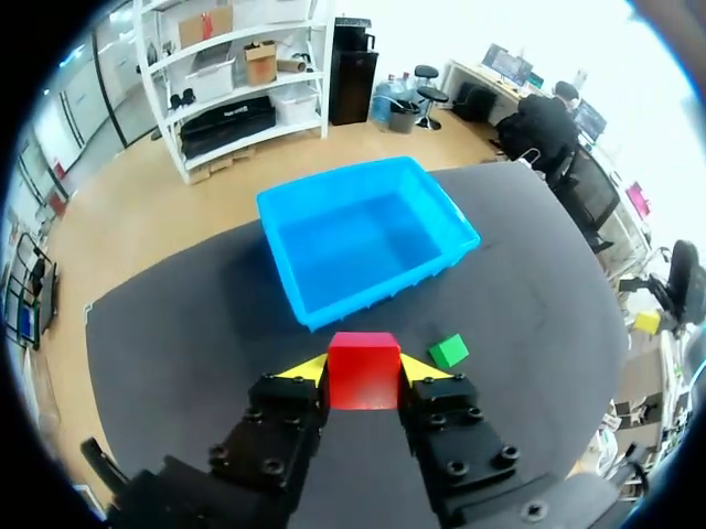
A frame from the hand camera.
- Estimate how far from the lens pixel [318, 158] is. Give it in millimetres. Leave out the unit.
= 1429
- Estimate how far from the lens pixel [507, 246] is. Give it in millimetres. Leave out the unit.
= 356
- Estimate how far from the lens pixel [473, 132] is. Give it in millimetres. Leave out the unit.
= 2014
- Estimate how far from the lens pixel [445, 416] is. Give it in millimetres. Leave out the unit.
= 63
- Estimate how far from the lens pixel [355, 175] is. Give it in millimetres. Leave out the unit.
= 292
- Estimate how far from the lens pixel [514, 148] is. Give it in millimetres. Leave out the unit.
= 1245
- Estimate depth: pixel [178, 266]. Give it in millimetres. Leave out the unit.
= 267
